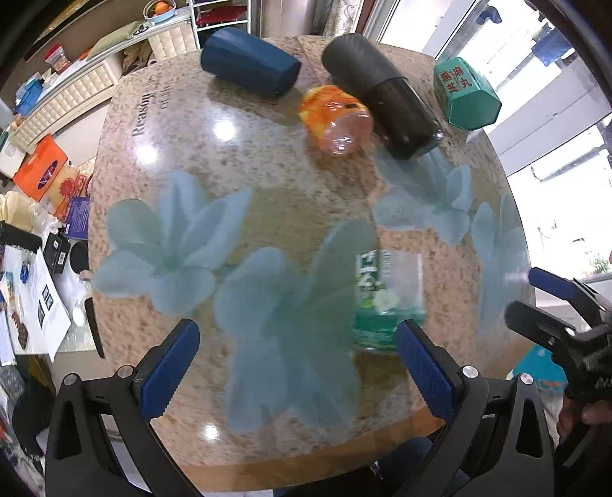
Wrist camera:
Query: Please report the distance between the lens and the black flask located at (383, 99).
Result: Its depth is about 203 mm.
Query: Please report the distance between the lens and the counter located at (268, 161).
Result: Its depth is about 233 mm.
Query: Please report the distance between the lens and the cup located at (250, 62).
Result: Its depth is about 194 mm.
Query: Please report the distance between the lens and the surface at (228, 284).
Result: Its depth is about 209 mm.
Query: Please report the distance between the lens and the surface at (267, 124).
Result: Its depth is about 240 mm.
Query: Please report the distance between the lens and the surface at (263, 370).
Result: Its depth is about 200 mm.
